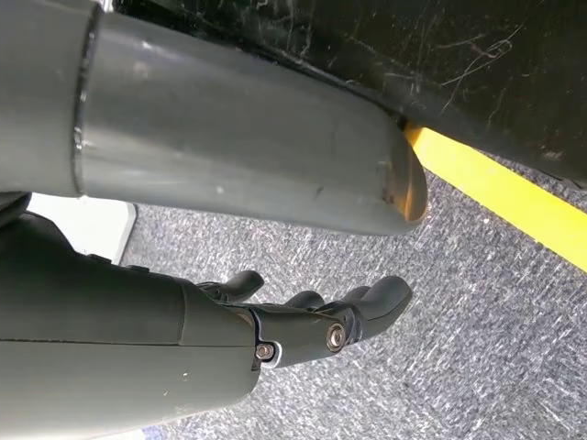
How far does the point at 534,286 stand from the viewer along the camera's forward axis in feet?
1.66

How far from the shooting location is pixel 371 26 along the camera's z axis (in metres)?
0.08

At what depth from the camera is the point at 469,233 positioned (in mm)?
557

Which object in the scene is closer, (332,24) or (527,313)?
(332,24)

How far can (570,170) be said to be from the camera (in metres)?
0.12

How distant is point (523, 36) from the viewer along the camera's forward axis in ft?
0.30

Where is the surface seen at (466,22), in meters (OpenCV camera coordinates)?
(0.037, -0.042, 0.085)

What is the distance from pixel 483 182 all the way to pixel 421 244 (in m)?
0.12

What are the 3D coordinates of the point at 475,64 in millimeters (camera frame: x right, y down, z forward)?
(41, -35, 91)

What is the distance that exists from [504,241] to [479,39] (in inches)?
19.85

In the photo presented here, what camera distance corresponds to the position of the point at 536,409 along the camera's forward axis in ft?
1.66

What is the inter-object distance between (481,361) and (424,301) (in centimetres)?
10.7

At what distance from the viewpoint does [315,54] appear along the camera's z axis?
82mm

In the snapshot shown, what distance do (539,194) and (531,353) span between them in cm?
20.0

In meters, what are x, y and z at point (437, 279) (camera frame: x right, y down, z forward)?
(0.205, 0.085, 0.583)

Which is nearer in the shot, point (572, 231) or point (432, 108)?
point (432, 108)

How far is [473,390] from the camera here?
55.1cm

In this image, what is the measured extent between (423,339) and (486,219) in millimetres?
196

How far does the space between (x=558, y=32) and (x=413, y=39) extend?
0.04 meters

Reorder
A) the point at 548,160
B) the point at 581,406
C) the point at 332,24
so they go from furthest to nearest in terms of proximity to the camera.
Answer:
1. the point at 581,406
2. the point at 548,160
3. the point at 332,24

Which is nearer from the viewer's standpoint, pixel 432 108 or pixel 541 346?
pixel 432 108

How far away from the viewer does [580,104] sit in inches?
4.13

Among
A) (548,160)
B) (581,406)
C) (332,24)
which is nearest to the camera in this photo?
(332,24)
